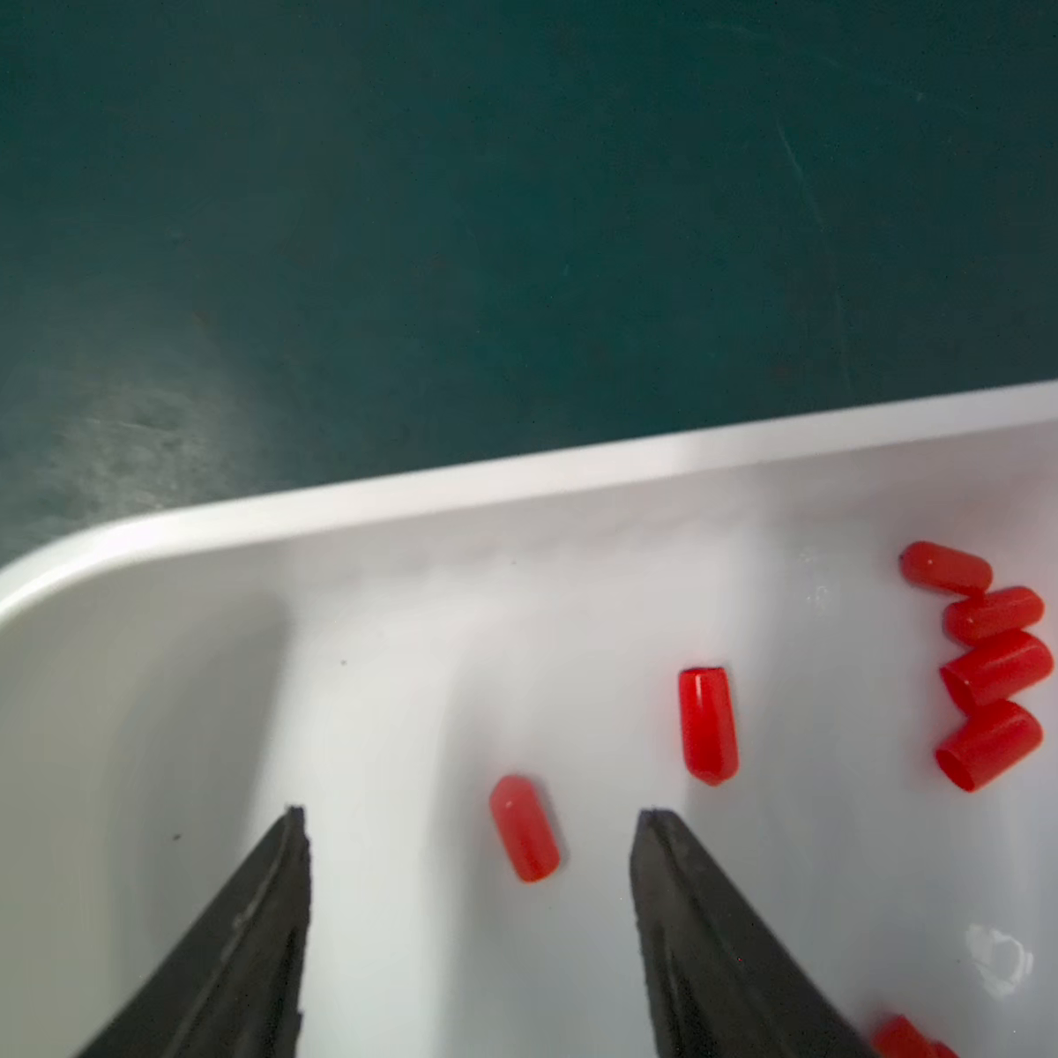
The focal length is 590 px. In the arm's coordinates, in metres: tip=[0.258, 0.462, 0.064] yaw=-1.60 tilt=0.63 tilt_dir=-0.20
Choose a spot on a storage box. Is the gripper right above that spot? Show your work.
Storage box: at (424, 495)
Going straight down, the gripper lands at: (435, 774)
Gap right in the image ~ -0.008 m
Gap up in the image ~ 0.053 m
Image right, in the arm's axes = (cos(yaw), sin(yaw)) = (cos(-1.60), sin(-1.60)) = (-0.029, -1.000)
Image up, in the arm's axes = (-sin(yaw), cos(yaw)) = (1.000, -0.029)
Move = gap right * image right + gap up * image up = -0.008 * (-0.029, -1.000) + 0.053 * (1.000, -0.029) = (0.053, 0.006) m
Target = tip + move = (0.258, 0.462) + (0.053, 0.006) = (0.311, 0.468) m
Length of the move = sqrt(0.053**2 + 0.006**2) = 0.053 m
Lined up (within 0.02 m)? 0.053 >= 0.02, so no
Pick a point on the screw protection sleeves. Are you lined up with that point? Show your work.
Screw protection sleeves: at (524, 829)
Going straight down, the gripper lands at: (435, 774)
Gap right in the image ~ 0.021 m
Gap up in the image ~ -0.011 m
Image right, in the arm's axes = (cos(yaw), sin(yaw)) = (cos(-1.60), sin(-1.60)) = (-0.029, -1.000)
Image up, in the arm's axes = (-sin(yaw), cos(yaw)) = (1.000, -0.029)
Move = gap right * image right + gap up * image up = 0.021 * (-0.029, -1.000) + (-0.011) * (1.000, -0.029) = (-0.012, -0.021) m
Target = tip + move = (0.258, 0.462) + (-0.012, -0.021) = (0.246, 0.441) m
Length of the move = sqrt((-0.012)**2 + (-0.021)**2) = 0.024 m
Lined up (within 0.02 m)? 0.024 >= 0.02, so no
